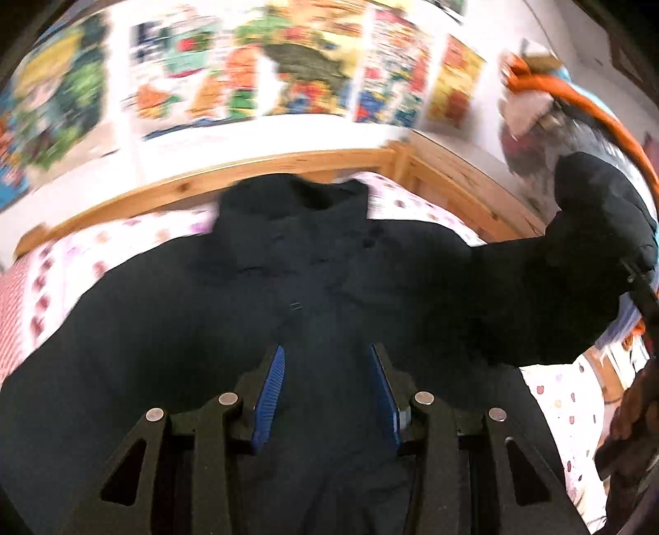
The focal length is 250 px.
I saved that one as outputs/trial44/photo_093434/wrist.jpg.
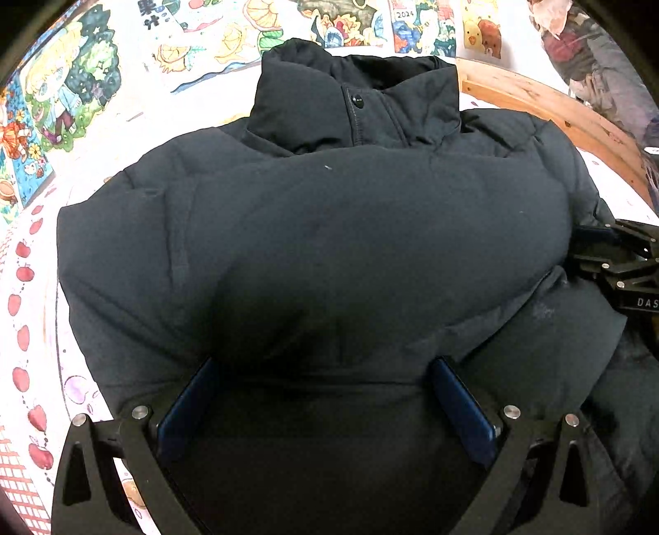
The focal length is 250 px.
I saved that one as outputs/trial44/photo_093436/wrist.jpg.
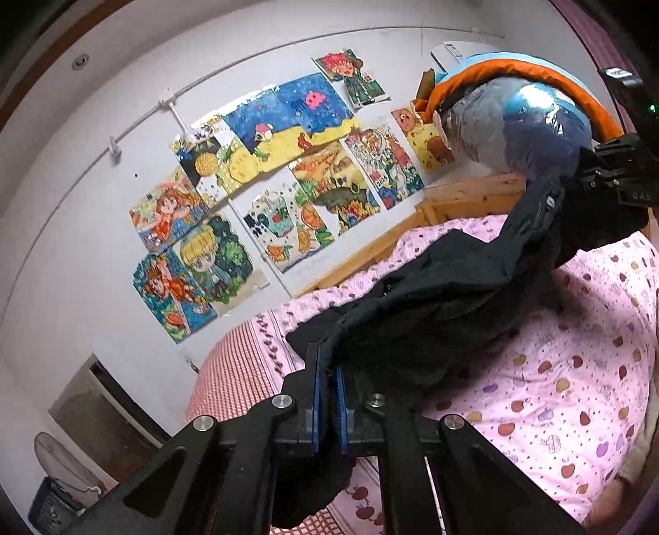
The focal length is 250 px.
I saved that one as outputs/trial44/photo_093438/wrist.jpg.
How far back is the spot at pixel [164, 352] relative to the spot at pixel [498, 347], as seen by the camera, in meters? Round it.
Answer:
0.64 meters
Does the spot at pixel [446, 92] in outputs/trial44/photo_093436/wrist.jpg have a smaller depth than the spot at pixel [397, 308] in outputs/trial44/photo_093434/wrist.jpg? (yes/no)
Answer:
yes
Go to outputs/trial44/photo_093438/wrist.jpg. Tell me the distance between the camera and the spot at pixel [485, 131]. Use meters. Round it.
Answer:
0.49 meters
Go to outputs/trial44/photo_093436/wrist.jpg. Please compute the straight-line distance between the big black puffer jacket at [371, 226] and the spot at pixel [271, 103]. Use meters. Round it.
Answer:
0.14 meters
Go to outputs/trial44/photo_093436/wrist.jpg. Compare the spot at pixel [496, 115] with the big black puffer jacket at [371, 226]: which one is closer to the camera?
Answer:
the big black puffer jacket at [371, 226]
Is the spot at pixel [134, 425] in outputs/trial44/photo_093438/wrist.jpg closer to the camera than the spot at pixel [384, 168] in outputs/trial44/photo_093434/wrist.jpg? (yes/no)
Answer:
no
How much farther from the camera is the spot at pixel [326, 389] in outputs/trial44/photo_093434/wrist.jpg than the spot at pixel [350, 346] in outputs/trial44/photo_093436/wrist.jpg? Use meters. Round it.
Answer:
0.14 meters
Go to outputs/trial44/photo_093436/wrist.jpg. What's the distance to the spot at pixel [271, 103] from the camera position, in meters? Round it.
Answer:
0.16 meters
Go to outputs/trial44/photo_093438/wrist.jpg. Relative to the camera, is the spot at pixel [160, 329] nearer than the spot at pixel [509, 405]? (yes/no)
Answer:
no
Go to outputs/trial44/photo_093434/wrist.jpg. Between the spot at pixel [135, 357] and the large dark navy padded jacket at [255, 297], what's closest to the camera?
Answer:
the spot at pixel [135, 357]
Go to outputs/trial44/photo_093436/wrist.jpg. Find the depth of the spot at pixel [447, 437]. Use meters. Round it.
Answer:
0.08 meters
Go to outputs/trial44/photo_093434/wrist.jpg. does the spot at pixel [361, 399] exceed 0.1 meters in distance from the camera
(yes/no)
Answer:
yes
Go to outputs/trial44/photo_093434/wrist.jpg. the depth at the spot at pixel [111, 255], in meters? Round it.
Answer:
0.22 meters
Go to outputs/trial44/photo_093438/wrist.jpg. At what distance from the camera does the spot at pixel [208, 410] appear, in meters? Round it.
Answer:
0.43 meters
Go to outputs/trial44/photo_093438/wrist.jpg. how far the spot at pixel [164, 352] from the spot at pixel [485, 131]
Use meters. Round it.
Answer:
1.42 meters
